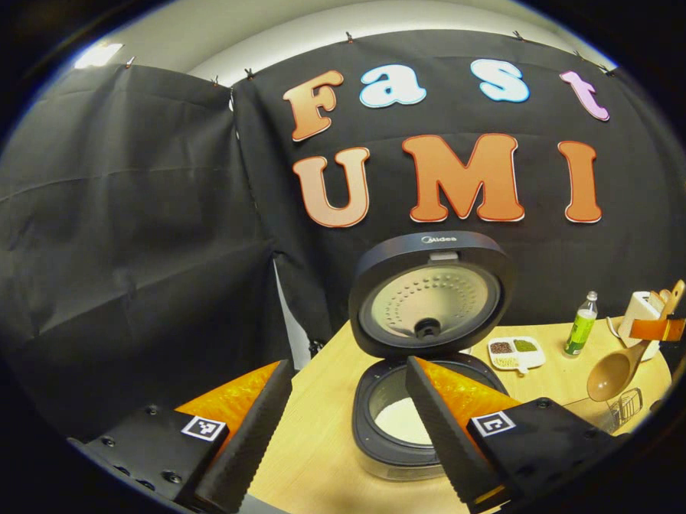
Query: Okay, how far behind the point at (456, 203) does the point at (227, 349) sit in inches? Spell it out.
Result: six inches
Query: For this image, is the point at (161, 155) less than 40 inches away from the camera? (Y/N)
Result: Y
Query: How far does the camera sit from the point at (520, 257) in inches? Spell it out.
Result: twenty-four inches
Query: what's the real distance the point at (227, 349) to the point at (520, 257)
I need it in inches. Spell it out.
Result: forty-four inches
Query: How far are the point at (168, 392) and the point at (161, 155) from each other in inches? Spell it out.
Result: thirty-five inches
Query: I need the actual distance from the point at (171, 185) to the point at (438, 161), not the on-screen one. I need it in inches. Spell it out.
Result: thirty-four inches
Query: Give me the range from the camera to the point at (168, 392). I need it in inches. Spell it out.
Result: twenty inches
